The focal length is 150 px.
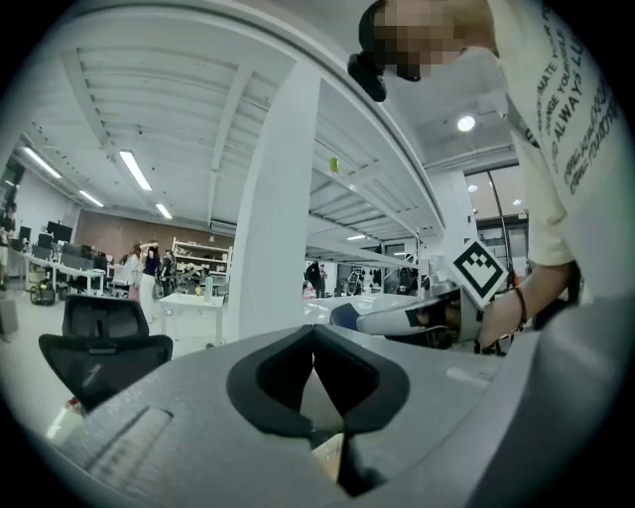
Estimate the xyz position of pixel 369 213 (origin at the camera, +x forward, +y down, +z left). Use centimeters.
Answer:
(133.9, -36.2, -51.1)

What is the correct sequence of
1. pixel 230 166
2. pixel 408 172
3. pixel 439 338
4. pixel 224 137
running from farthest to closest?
pixel 230 166
pixel 408 172
pixel 224 137
pixel 439 338

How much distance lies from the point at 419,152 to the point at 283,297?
5.978 m

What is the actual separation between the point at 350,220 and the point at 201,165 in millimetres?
2566

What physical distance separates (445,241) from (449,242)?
0.135 m

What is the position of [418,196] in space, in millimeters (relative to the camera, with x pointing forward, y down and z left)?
(2284, -991, -1843)

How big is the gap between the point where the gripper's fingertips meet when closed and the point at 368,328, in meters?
0.078

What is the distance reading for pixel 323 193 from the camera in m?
1.061

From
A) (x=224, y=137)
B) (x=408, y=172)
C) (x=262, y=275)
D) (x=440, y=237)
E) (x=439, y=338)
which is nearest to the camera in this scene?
(x=439, y=338)

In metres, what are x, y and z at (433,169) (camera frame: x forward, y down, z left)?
(4.108, -2.963, -4.195)

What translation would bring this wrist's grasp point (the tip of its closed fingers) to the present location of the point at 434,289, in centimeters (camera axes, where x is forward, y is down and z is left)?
(4.7, -0.7, -14.1)

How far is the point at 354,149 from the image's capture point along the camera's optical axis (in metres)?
1.734

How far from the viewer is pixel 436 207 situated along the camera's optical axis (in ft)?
9.899

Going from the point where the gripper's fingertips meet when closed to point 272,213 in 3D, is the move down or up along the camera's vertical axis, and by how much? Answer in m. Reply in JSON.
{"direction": "up", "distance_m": 0.176}

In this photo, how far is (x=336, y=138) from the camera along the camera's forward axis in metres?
1.581

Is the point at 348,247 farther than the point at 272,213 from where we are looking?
Yes

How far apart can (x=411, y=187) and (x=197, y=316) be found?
4.944 m

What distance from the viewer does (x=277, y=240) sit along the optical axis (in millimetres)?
467

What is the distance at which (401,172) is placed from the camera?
67.72 inches

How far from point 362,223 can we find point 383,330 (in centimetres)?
161.3

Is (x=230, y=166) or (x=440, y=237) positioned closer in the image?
(x=230, y=166)

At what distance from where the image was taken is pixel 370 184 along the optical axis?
251.6 centimetres

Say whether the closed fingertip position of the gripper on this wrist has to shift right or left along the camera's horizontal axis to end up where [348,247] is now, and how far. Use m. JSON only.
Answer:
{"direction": "right", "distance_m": 0.185}

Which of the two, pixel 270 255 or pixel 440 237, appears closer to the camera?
pixel 270 255

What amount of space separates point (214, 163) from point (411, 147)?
110.45 inches

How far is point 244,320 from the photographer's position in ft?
1.240

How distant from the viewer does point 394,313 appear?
149mm
